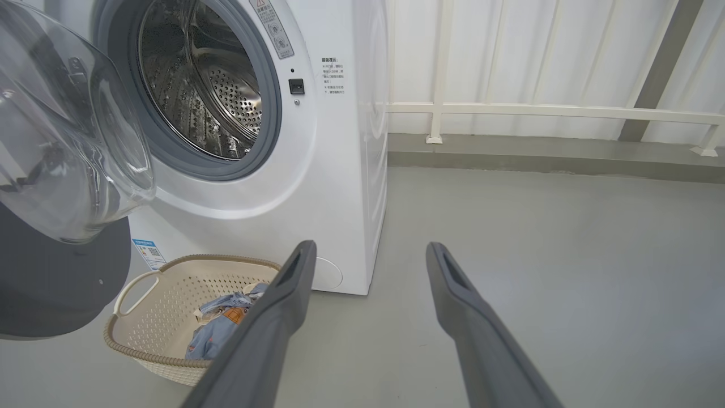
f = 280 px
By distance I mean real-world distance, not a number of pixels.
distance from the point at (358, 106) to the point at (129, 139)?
Straight line: 30.3 centimeters.
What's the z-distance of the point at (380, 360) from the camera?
I'd estimate 50.3 centimeters.
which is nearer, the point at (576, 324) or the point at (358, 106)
That's the point at (358, 106).
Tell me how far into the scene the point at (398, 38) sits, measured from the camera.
About 101.8 centimeters from the camera.
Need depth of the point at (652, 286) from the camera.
The point at (652, 286) sits about 59.7 centimeters away.
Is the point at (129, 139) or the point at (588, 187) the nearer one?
The point at (129, 139), it seems.
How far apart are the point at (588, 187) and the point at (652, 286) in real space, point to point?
It comes to 48.6 centimeters.
